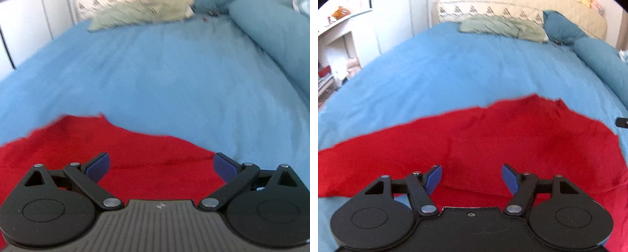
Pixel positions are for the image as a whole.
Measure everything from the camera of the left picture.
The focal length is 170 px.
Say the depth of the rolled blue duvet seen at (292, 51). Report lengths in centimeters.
I'd say 29.0 centimeters.

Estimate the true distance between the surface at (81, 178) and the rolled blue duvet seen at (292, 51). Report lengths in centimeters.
My estimate is 50.4 centimeters.

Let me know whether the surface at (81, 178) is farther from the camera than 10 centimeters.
no

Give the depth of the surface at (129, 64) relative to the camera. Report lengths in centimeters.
The camera is 46.8 centimeters from the surface at (129, 64).

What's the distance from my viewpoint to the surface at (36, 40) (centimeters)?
91.4 centimeters.

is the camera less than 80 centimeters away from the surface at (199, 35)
yes

